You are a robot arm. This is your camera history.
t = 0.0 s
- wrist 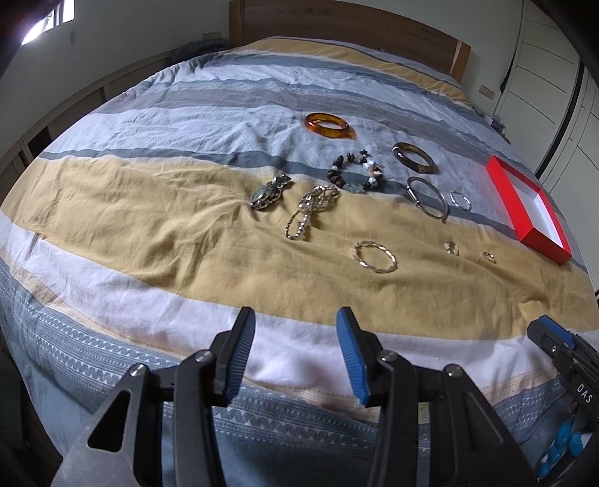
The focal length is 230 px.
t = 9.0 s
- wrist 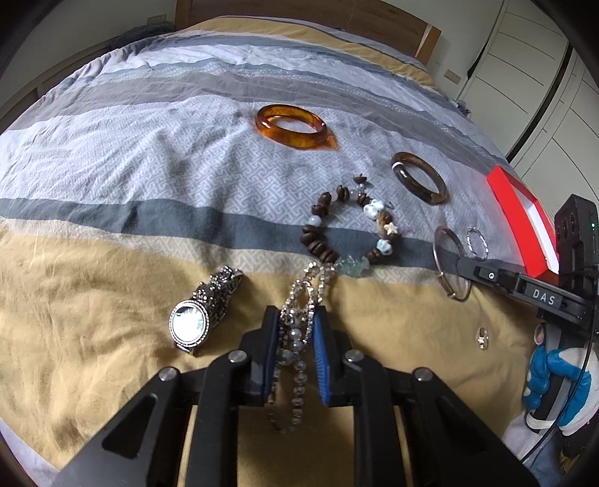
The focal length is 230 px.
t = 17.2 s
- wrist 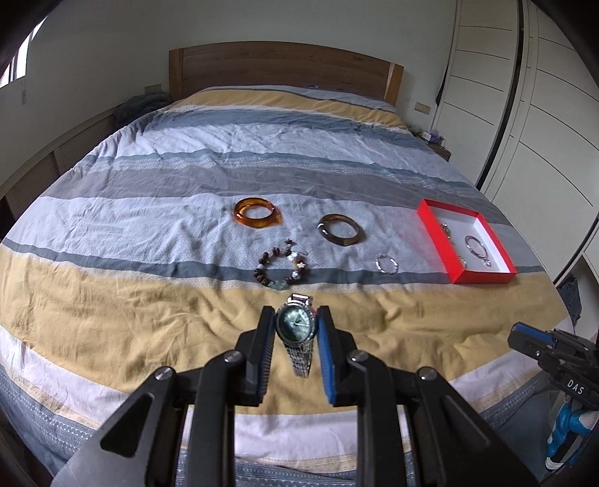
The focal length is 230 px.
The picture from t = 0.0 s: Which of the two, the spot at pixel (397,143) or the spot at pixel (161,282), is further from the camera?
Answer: Probably the spot at pixel (397,143).
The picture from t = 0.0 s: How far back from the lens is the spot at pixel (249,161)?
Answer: That's 26.0 centimeters.
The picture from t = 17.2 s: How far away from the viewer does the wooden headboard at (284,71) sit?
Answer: Roughly 132.7 centimeters from the viewpoint.
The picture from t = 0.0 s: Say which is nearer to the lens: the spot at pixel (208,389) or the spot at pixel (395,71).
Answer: The spot at pixel (208,389) is closer to the camera.
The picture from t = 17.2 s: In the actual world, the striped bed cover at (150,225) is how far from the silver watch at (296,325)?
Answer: I get 36.1 centimeters.
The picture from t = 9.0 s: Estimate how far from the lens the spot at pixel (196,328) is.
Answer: 9.7 centimeters.
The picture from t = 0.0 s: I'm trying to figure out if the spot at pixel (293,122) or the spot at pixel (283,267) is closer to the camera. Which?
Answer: That would be the spot at pixel (283,267).
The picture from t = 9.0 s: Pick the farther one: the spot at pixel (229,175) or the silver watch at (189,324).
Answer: Farther: the spot at pixel (229,175)
